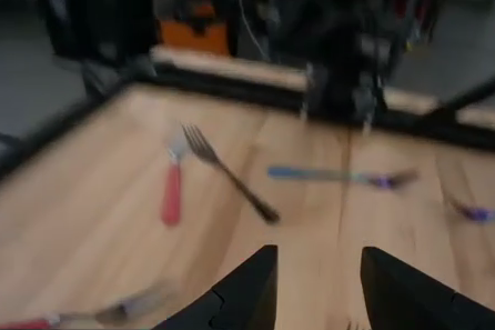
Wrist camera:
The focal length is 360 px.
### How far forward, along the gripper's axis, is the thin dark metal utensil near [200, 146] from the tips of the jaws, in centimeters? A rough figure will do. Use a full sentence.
The approach-axis offset between the TCP and the thin dark metal utensil near [200, 146] is 41 cm.

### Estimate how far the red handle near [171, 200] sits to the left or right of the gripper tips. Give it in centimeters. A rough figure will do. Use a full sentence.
To be in line with the red handle near [171, 200], the fingertips should slide 15 cm left.

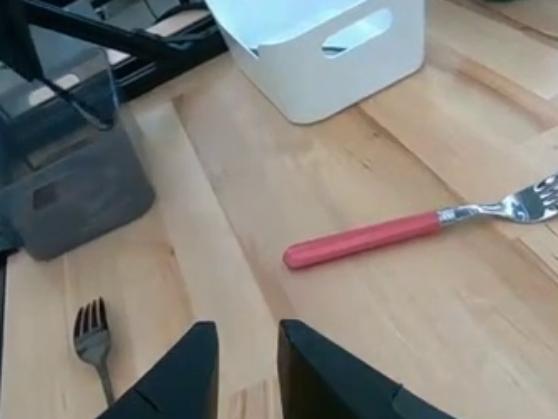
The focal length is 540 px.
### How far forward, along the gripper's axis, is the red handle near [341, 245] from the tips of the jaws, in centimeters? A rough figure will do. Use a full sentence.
The approach-axis offset between the TCP and the red handle near [341, 245] is 22 cm.

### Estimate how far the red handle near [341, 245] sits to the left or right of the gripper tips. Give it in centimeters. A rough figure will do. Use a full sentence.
To be in line with the red handle near [341, 245], the fingertips should slide 8 cm right.

